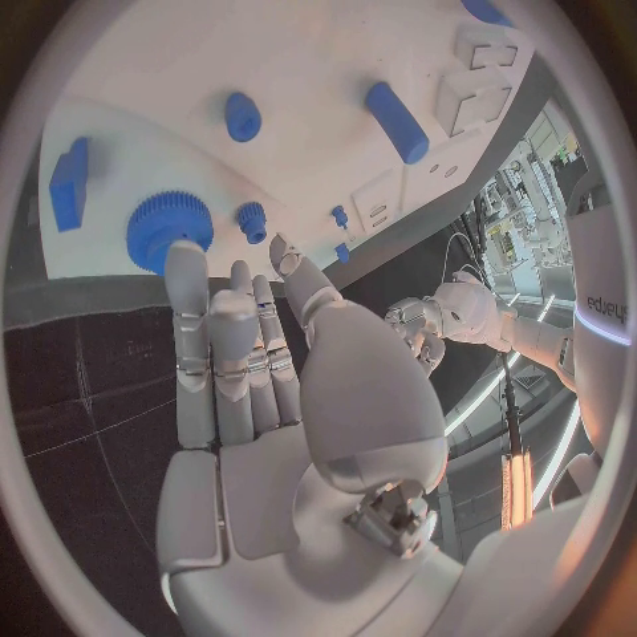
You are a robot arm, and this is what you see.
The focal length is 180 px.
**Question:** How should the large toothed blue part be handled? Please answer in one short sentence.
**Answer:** It should be grasped gently and evenly around its rim so that its teeth are not damaged.

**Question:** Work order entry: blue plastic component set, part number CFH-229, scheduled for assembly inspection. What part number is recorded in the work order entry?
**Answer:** Part number CFH-229

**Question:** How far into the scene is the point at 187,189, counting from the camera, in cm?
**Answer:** 8.1 cm.

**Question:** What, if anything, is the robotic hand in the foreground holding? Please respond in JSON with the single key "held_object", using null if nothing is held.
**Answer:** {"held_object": null}

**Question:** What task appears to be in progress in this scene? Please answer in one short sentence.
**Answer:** The robot appears to be preparing to pick up or assemble the blue parts laid out on the white surface.

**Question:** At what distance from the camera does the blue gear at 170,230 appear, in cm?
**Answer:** 8.7 cm.

